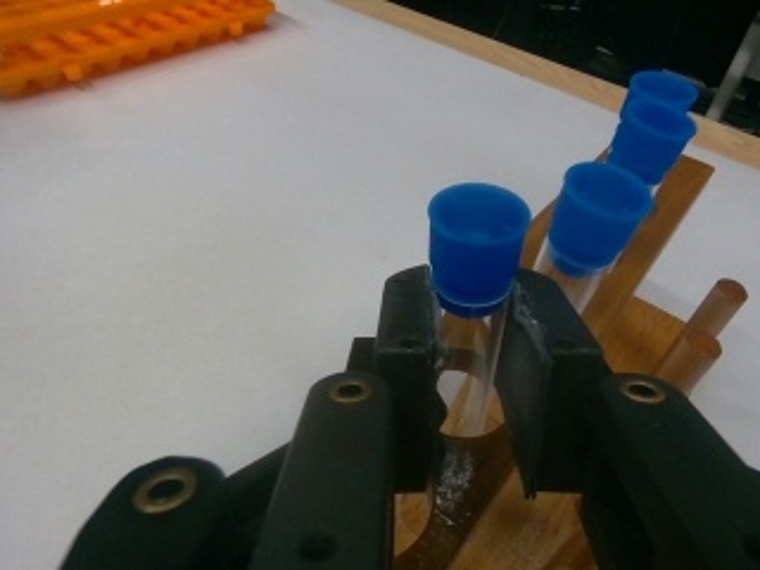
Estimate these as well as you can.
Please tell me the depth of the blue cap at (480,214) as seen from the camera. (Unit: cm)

It's 7.0 centimetres away.

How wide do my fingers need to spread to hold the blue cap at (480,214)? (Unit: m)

0.012 metres

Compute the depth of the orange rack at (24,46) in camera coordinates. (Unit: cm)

It's about 34.5 centimetres away.

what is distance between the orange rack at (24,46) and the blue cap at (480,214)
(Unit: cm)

I'd say 41.6 centimetres.

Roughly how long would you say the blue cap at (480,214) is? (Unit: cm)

around 1.8 centimetres

